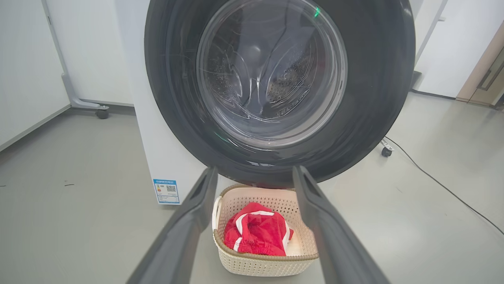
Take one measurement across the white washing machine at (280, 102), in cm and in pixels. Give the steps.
Actual size ≈ 52.8 cm
Endpoints: (134, 102), (403, 102)
Apparent size = 403 − 134 = 269 px
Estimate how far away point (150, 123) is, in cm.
45.3
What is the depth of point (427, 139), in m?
1.398
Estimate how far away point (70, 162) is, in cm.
71.9
